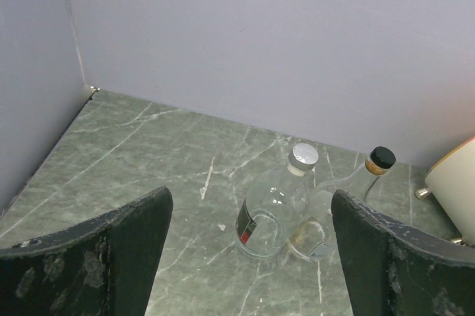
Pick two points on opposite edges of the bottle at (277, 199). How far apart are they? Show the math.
Physical size ≈ 8.3 cm
Edges: (249, 188), (304, 210)
Apparent size = sqrt((304 - 249)^2 + (210 - 188)^2) = 59 px
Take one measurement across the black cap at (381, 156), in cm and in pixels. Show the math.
Physical size ≈ 2.8 cm
Edges: (374, 148), (391, 166)
Apparent size = sqrt((391 - 374)^2 + (166 - 148)^2) = 25 px
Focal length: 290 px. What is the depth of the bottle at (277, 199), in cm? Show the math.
Depth = focal length * physical size / apparent size = 290 * 8.3 / 59 = 40.8 cm
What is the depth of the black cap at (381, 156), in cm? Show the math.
Depth = focal length * physical size / apparent size = 290 * 2.8 / 25 = 32.5 cm
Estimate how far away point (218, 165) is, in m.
0.582
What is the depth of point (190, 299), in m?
0.417
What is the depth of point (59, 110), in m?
0.550
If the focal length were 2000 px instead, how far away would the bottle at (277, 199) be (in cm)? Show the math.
Depth = focal length * physical size / apparent size = 2000 * 8.3 / 59 = 281.4 cm
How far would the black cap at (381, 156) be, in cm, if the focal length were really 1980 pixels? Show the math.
Depth = focal length * physical size / apparent size = 1980 * 2.8 / 25 = 221.8 cm
